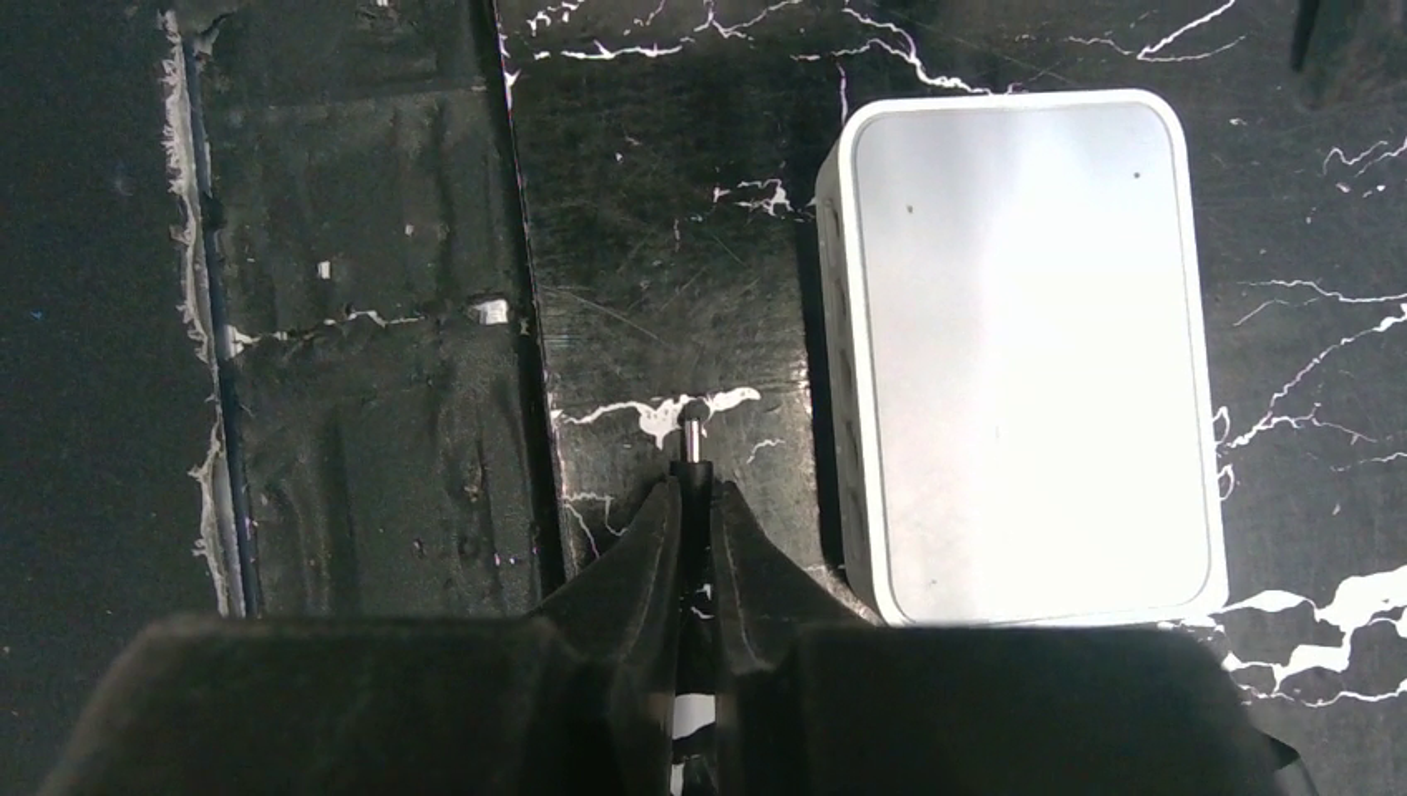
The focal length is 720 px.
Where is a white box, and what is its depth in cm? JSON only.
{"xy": [1012, 291], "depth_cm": 13.6}
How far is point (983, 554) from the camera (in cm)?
13.4
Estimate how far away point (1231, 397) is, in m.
0.162
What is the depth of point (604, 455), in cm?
15.4
